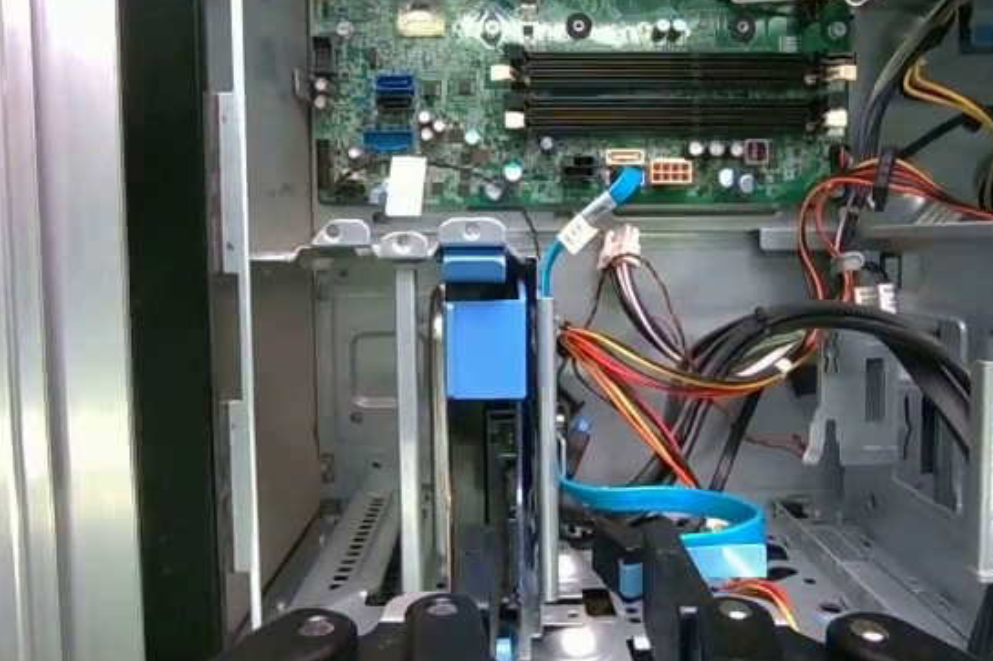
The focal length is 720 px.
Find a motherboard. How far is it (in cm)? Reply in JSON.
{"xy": [530, 28], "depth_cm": 32.7}
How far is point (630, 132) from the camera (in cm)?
32.7
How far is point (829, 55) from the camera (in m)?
0.323
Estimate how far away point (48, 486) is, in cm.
35.2
